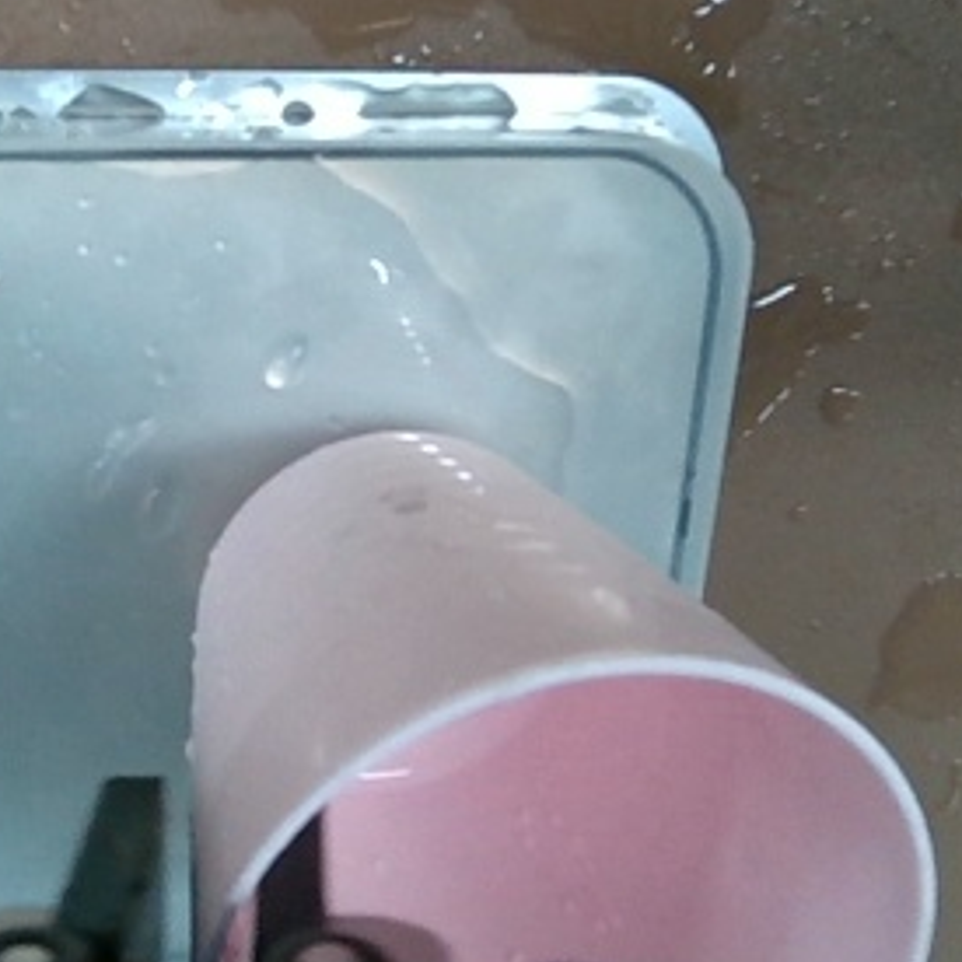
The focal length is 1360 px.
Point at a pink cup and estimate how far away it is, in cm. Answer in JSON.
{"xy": [568, 809], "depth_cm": 19.7}
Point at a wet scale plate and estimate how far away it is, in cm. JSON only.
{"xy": [43, 494], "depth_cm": 19.5}
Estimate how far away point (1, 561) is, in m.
0.20
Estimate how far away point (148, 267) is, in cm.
18.5
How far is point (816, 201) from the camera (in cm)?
23.5
